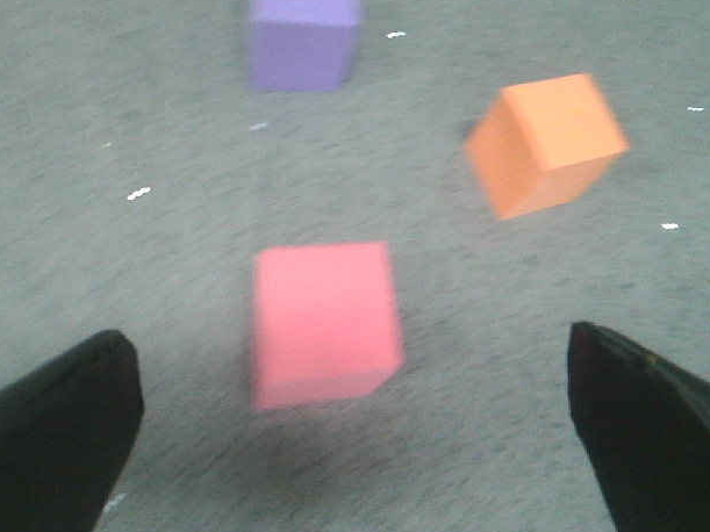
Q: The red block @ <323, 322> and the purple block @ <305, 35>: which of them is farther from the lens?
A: the purple block
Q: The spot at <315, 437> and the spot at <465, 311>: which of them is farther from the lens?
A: the spot at <465, 311>
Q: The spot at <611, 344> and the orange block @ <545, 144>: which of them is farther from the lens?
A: the orange block @ <545, 144>
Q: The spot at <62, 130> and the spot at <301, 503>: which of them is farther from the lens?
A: the spot at <62, 130>
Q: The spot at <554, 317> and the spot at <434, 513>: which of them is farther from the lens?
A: the spot at <554, 317>
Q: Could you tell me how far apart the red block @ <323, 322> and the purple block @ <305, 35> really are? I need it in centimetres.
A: roughly 18.2 cm
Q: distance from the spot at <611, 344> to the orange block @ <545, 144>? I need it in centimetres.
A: roughly 25.3 cm
